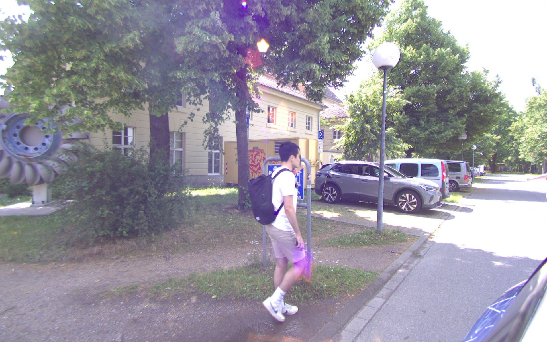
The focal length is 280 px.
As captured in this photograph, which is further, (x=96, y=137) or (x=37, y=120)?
(x=96, y=137)

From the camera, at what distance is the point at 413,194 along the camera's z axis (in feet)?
29.8

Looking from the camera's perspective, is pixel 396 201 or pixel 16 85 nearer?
pixel 16 85

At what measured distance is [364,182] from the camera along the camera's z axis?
10050mm

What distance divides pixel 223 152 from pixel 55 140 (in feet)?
14.1

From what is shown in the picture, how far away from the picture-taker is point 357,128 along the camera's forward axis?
50.2 feet

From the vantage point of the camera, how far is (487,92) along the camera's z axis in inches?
749

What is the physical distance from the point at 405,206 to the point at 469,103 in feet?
61.0

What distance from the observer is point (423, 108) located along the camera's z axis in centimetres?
1900

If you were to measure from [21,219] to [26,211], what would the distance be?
2.21ft

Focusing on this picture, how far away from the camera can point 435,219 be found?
8.15 m

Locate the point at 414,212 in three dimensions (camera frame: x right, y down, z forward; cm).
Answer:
(469, 139, 914)

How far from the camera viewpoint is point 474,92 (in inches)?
843

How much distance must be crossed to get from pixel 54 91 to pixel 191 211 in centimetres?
310

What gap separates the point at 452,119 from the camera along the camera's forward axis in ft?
64.8

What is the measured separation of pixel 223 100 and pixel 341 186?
20.7 feet

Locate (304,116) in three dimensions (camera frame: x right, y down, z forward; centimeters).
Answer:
(373, -519, 2991)

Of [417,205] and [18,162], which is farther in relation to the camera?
[417,205]

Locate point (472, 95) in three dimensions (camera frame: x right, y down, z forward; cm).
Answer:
(1573, -538, 2198)

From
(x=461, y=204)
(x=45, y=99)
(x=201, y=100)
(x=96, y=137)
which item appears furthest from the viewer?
(x=96, y=137)

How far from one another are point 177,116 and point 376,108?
41.1ft

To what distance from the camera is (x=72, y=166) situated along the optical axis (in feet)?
15.1

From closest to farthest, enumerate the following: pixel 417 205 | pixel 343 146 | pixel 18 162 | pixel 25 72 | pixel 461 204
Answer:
pixel 25 72
pixel 18 162
pixel 417 205
pixel 461 204
pixel 343 146
